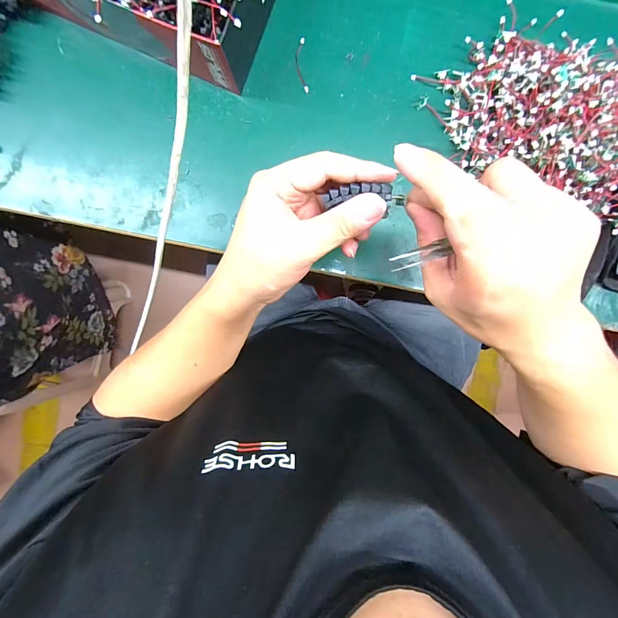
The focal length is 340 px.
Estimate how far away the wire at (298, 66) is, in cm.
37.5
